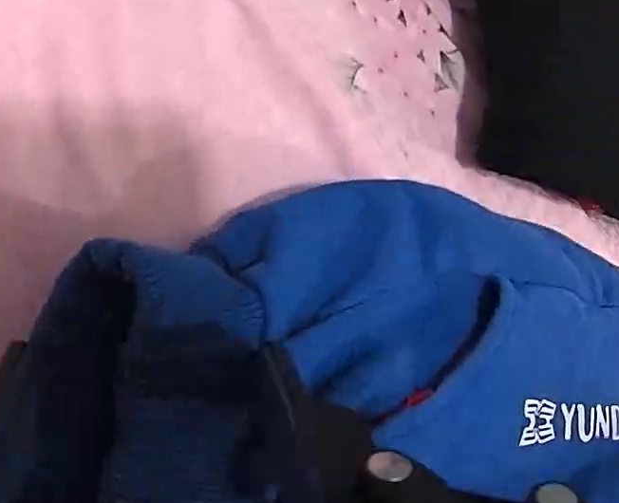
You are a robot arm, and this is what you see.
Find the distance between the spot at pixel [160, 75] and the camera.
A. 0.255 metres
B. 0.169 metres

B

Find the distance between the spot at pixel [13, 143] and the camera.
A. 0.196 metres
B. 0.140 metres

B

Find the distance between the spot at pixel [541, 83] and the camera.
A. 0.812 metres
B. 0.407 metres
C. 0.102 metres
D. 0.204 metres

D

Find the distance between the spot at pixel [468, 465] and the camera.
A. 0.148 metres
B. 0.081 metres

A

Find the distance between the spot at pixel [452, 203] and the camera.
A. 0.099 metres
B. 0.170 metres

B

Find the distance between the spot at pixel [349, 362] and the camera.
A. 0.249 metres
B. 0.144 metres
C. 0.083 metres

B

